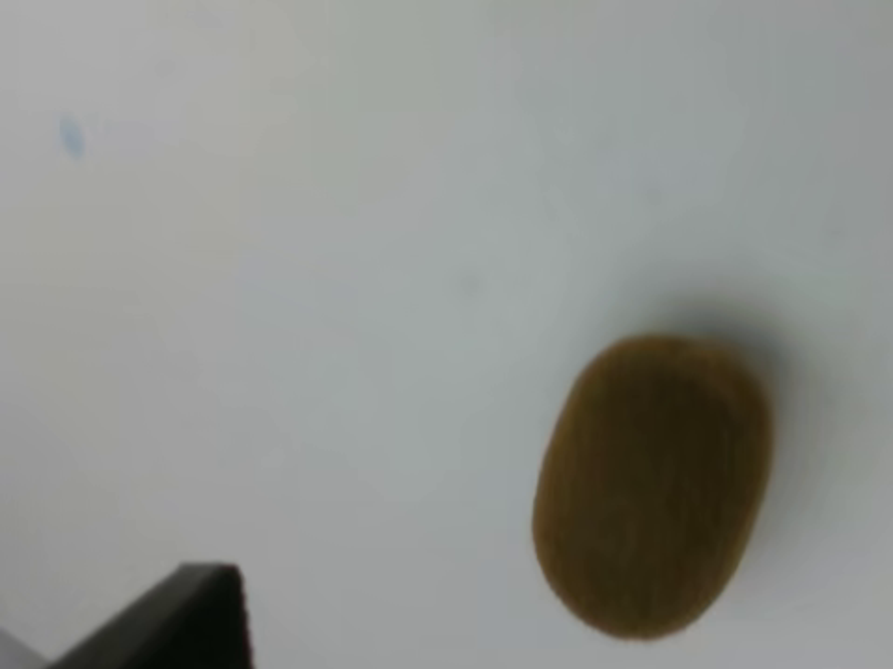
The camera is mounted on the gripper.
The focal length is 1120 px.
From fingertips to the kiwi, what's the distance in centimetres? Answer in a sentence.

The Euclidean distance from the gripper fingertips to the kiwi is 12.8 cm.

